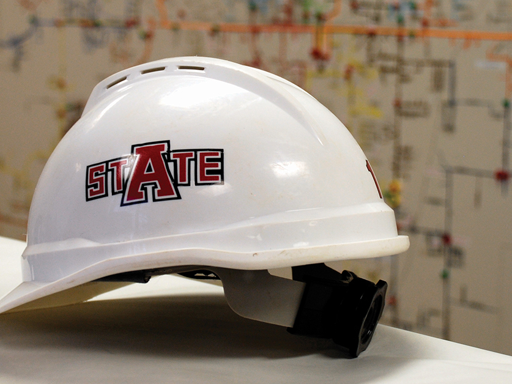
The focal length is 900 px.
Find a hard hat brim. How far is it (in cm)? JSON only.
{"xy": [167, 259], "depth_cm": 54.8}
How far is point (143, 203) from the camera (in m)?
0.569
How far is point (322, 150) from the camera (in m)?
0.587
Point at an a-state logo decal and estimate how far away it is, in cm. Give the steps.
Location: (153, 172)
Edge pixels: (86, 184), (222, 162)
Span in pixels = sqrt((222 - 86)^2 + (184 - 162)^2) = 138 px
Physical span: about 8.7 cm
Depth = focal length * physical span / span in pixels = 900 * 8.7 / 138 = 56.7 cm
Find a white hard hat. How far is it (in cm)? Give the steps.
Location: (204, 195)
Edge pixels: (33, 195), (380, 195)
Span in pixels = 380 - 33 = 347 px
Physical span: about 22.3 cm
Depth = focal length * physical span / span in pixels = 900 * 22.3 / 347 = 57.8 cm
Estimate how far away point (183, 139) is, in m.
0.575
